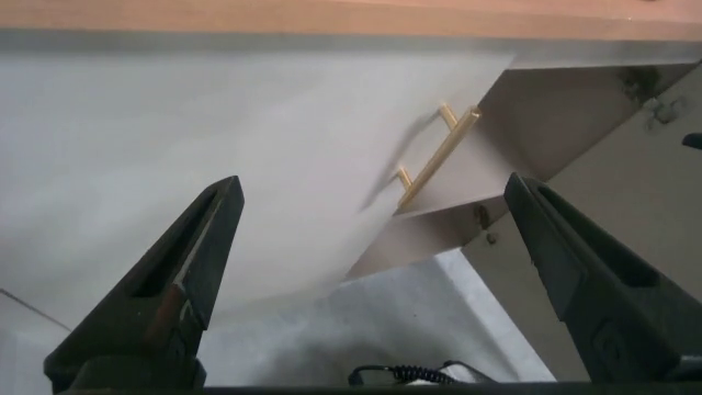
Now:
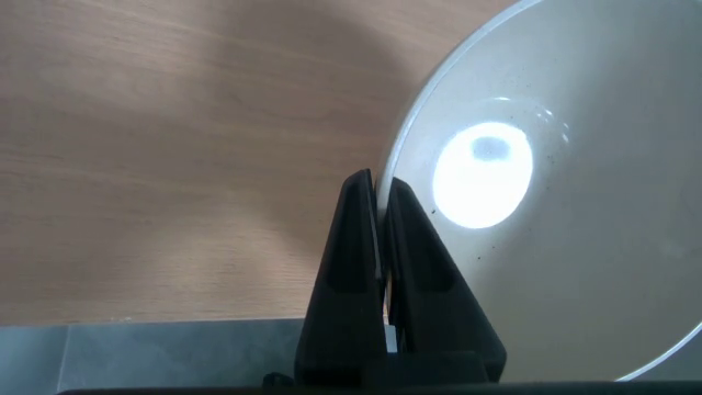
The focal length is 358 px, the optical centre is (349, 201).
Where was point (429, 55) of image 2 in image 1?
out of view
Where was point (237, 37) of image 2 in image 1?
out of view
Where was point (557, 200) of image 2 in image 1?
out of view
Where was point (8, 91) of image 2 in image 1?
out of view
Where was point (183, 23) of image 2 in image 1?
out of view
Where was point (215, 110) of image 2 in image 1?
out of view
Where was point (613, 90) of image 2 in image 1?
out of view
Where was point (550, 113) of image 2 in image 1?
out of view
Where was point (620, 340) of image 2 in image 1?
out of view
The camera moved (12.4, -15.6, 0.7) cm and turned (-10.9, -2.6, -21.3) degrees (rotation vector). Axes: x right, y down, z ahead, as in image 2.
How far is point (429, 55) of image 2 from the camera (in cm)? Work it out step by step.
In image 1: out of view, so can't triangulate
Depth by eye: about 20.3 cm
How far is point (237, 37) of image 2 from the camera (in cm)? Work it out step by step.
In image 1: out of view, so can't triangulate
Depth by eye: about 15.6 cm
